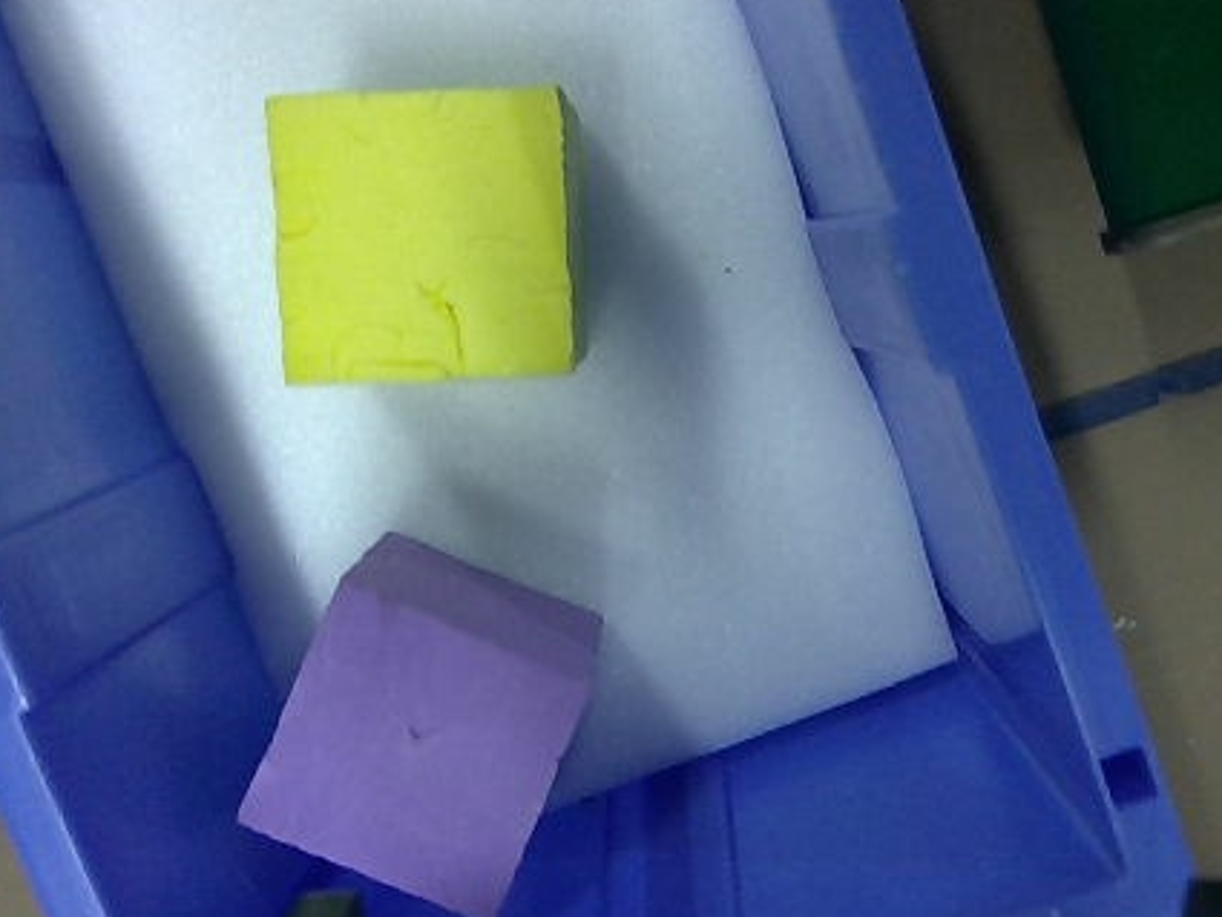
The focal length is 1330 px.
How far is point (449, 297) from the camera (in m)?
0.278
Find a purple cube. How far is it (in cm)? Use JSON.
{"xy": [426, 725], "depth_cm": 28.5}
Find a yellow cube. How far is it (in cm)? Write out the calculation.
Position in the image: (426, 234)
Edge pixels: (276, 243), (574, 227)
Span in the image = √((574 − 276)² + (243 − 227)²) = 298 px
Actual span ≈ 6.2 cm
Distance = focal length × actual span ÷ span in the image = 1330 × 6.2 ÷ 298 = 27.7 cm
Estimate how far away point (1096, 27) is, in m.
0.292
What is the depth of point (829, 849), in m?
0.291
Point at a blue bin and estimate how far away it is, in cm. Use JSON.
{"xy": [941, 702], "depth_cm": 33.7}
